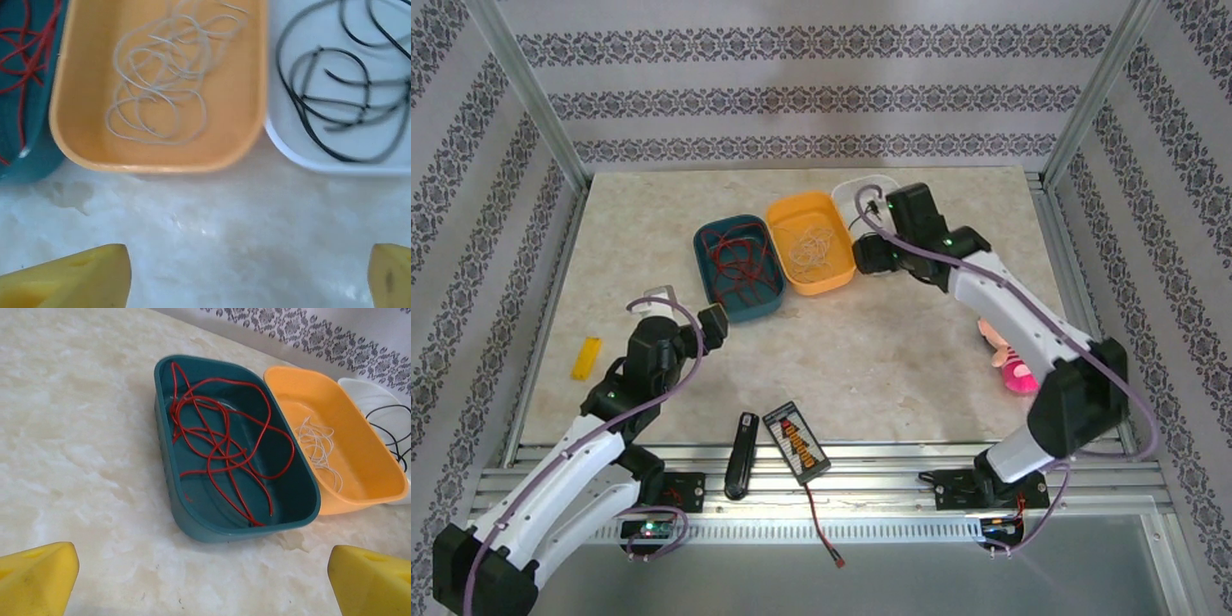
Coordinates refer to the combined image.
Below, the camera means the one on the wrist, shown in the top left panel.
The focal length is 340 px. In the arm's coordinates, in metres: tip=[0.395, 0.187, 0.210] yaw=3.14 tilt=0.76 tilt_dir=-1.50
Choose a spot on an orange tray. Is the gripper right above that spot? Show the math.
Orange tray: pixel (157, 157)
Spot straight below the gripper: (264, 248)
Error right in the picture ≈ -0.093 m
Error up in the picture ≈ 0.078 m
Picture right, in the arm's axes = (cos(yaw), sin(yaw)) = (cos(3.14), sin(3.14)) = (-1.000, 0.002)
Picture up, in the arm's axes = (-sin(yaw), cos(yaw)) = (-0.002, -1.000)
Move = error right * picture right + error up * picture up = -0.093 * (-1.000, 0.002) + 0.078 * (-0.002, -1.000) = (0.093, -0.078) m
Target = tip + move = (0.395, 0.187) + (0.093, -0.078) = (0.488, 0.109) m
Distance to move = sqrt(0.093^2 + (-0.078)^2) = 0.121 m
Lined up (within 0.02 m)? 0.121 >= 0.02, so no
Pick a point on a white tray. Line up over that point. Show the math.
White tray: pixel (377, 167)
Spot straight below the gripper: (264, 248)
Error right in the picture ≈ 0.080 m
Error up in the picture ≈ 0.052 m
Picture right, in the arm's axes = (cos(yaw), sin(yaw)) = (cos(3.14), sin(3.14)) = (-1.000, 0.002)
Picture up, in the arm's axes = (-sin(yaw), cos(yaw)) = (-0.002, -1.000)
Move = error right * picture right + error up * picture up = 0.080 * (-1.000, 0.002) + 0.052 * (-0.002, -1.000) = (-0.080, -0.052) m
Target = tip + move = (0.395, 0.187) + (-0.080, -0.052) = (0.315, 0.135) m
Distance to move = sqrt((-0.080)^2 + (-0.052)^2) = 0.095 m
Already lined up (within 0.02 m)? 0.095 >= 0.02, so no
